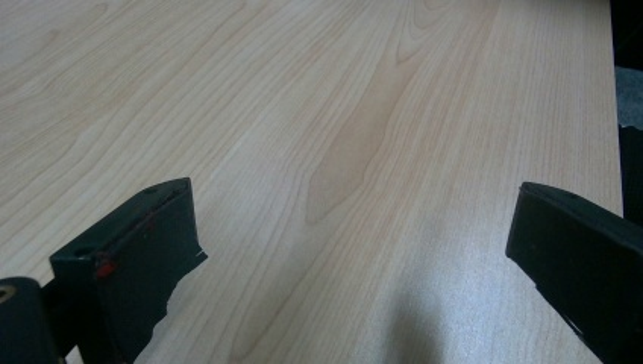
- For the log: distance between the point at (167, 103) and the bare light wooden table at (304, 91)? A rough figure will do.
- 8 cm
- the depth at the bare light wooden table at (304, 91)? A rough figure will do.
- 19 cm
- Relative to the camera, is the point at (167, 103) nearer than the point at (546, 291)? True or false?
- False
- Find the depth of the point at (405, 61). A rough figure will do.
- 21 cm
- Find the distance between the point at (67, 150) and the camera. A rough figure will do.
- 16 cm
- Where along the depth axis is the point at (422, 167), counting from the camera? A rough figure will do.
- 16 cm
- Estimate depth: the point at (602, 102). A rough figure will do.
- 19 cm
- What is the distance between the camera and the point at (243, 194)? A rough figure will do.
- 15 cm
